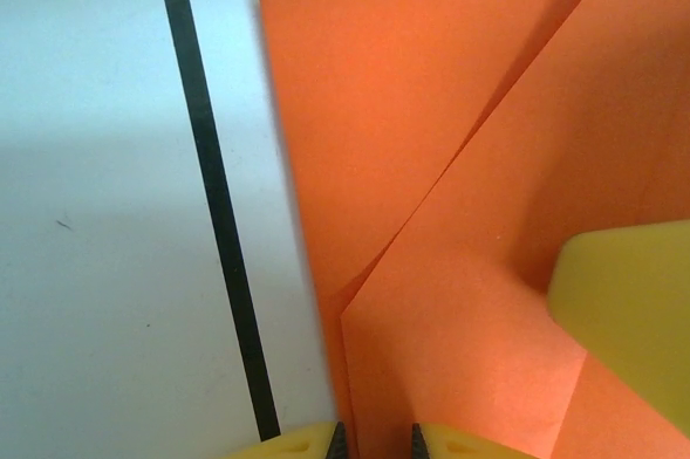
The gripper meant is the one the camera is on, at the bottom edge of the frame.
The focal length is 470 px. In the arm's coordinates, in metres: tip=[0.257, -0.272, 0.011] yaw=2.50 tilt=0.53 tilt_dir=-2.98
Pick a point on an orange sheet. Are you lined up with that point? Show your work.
Orange sheet: pixel (617, 131)
Where the gripper would land: (379, 443)
Offset right in the picture ≈ 0.049 m
Offset up in the picture ≈ 0.063 m
Picture right, in the arm's axes = (cos(yaw), sin(yaw)) = (cos(2.50), sin(2.50)) = (-0.801, 0.598)
Picture up, in the arm's axes = (-sin(yaw), cos(yaw)) = (-0.598, -0.801)
Move = offset right * picture right + offset up * picture up = 0.049 * (-0.801, 0.598) + 0.063 * (-0.598, -0.801) = (-0.077, -0.021) m
Target = tip + move = (0.257, -0.272) + (-0.077, -0.021) = (0.180, -0.293) m
Length of the move = sqrt((-0.077)^2 + (-0.021)^2) = 0.080 m
Lined up (within 0.02 m)? 0.080 >= 0.02, so no
